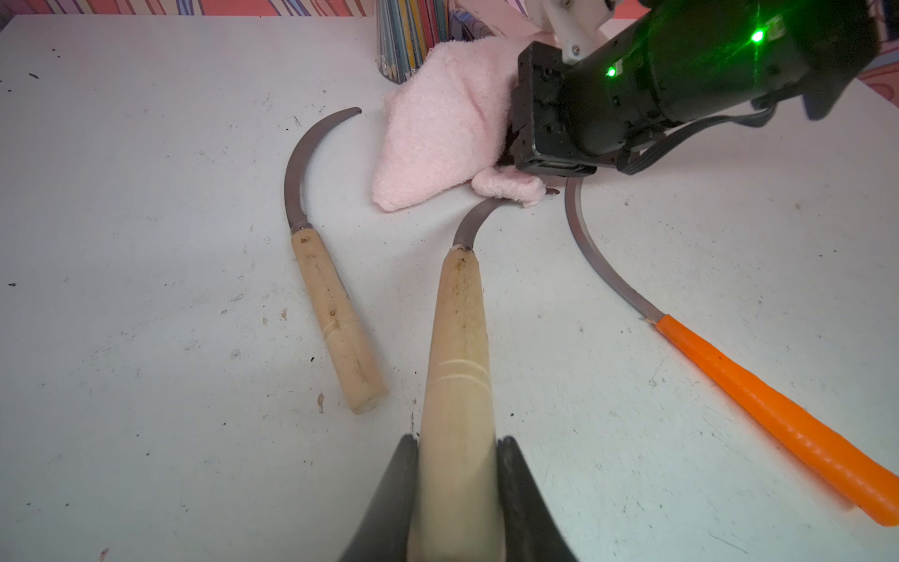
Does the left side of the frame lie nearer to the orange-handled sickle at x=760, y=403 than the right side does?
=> no
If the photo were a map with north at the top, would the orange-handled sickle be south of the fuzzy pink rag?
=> yes
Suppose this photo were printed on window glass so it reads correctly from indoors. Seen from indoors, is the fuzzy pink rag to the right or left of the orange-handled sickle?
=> left
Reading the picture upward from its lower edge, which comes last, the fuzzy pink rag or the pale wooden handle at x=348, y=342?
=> the fuzzy pink rag
